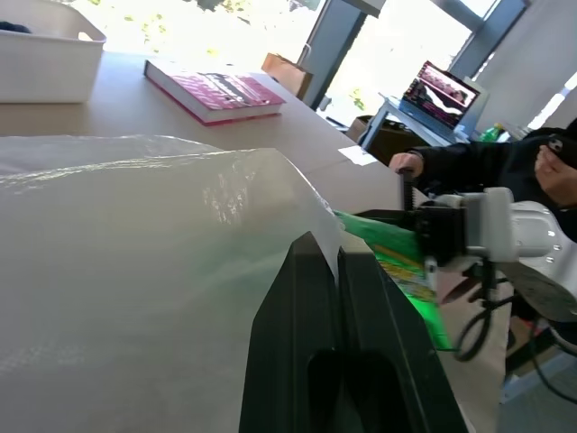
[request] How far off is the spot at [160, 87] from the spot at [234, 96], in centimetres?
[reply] 13 centimetres.
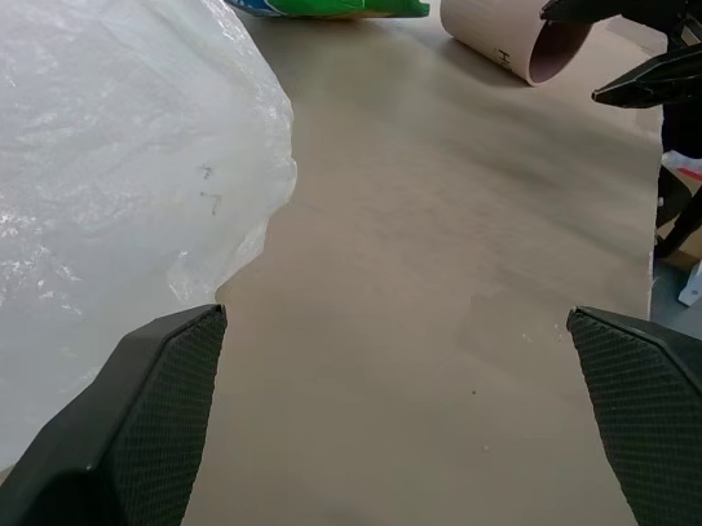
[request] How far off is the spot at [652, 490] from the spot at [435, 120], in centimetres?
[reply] 23 centimetres.
